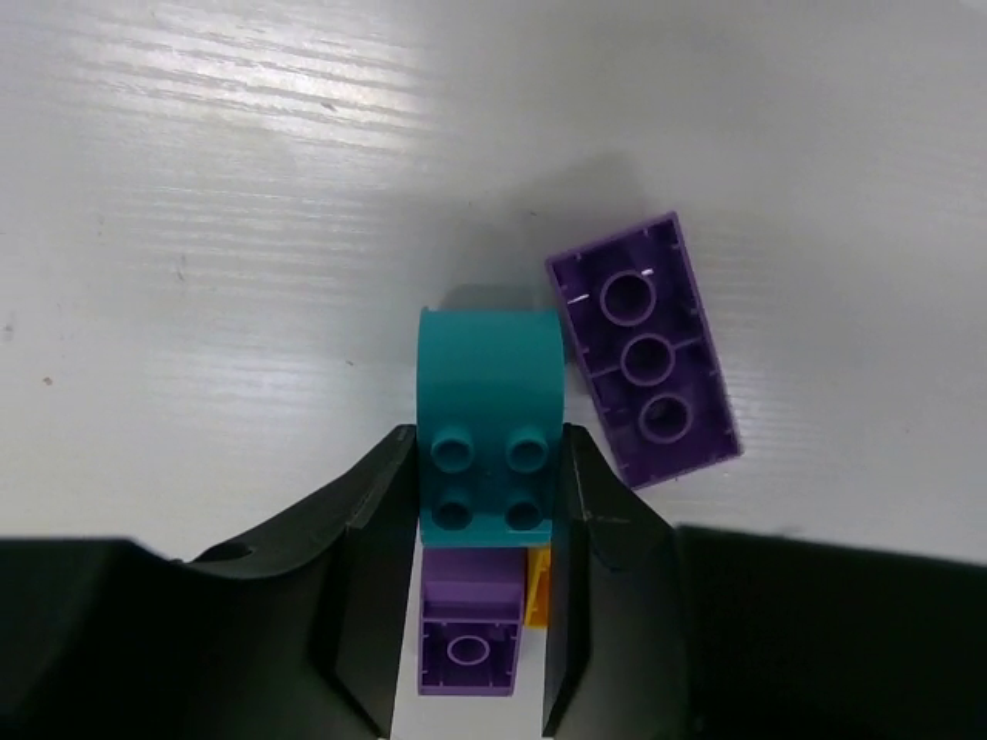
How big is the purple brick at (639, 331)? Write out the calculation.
Actual size: about 6.5 cm
Edge pixels: (610, 238), (685, 473)
Apparent size = sqrt((685 - 610)^2 + (473 - 238)^2) = 247 px
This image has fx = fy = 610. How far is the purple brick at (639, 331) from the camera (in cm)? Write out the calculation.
Depth = focal length * actual size / apparent size = 610 * 6.5 / 247 = 16.1 cm
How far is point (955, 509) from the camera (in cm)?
19.9
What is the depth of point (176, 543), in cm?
19.2
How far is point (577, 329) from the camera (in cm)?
15.1
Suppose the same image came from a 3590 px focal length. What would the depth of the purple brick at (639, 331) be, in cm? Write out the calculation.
Depth = focal length * actual size / apparent size = 3590 * 6.5 / 247 = 94.5 cm
